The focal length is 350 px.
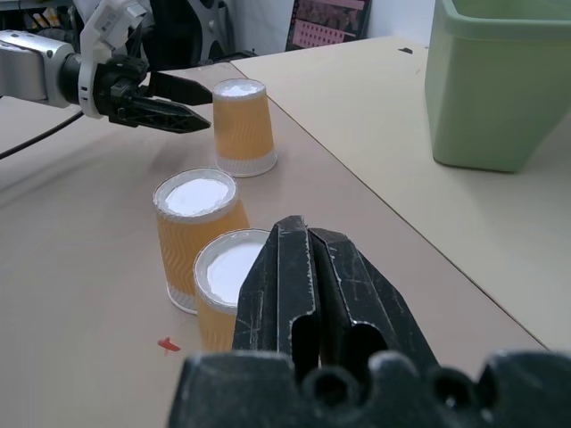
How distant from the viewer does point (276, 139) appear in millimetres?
462

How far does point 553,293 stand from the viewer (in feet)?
0.857

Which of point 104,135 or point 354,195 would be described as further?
point 104,135

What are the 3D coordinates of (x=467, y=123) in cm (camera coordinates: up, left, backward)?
(9.5, -19.7, -36.7)

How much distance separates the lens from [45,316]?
25.2cm

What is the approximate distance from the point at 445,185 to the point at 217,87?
0.265 m

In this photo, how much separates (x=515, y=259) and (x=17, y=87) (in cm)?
47.9

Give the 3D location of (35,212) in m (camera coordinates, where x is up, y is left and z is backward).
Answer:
(0.001, 0.243, -0.345)

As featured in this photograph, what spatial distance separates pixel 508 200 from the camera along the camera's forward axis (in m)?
0.350

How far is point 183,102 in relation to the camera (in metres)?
0.407

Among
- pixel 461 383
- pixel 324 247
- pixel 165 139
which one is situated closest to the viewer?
pixel 461 383

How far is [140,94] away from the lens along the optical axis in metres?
0.353

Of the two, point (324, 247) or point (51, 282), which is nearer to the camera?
point (324, 247)

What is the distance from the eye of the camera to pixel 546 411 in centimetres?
4.1

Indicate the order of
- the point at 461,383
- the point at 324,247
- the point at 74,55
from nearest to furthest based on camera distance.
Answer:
1. the point at 461,383
2. the point at 324,247
3. the point at 74,55

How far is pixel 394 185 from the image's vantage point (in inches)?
14.82

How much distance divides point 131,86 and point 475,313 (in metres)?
0.356

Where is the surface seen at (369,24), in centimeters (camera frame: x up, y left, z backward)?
(49.0, -23.2, -90.4)

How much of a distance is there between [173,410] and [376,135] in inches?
18.26

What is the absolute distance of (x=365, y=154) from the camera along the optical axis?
43.0 centimetres

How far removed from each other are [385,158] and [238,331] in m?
0.393

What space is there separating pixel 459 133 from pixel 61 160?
1.497ft

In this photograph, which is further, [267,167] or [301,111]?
[301,111]
